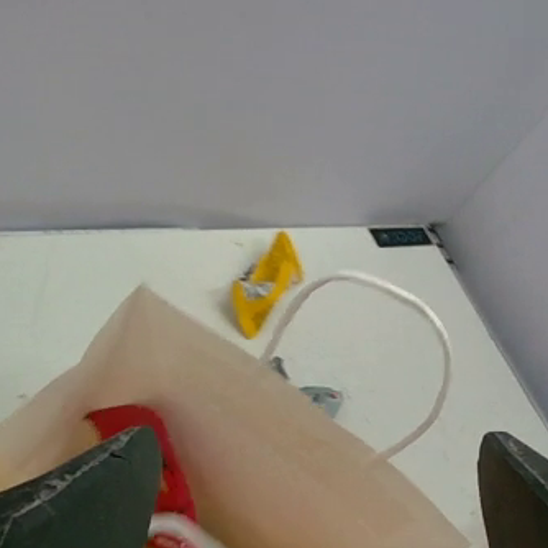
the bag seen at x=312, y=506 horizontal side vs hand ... left
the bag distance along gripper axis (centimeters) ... 9.5
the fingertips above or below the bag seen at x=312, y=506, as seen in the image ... above
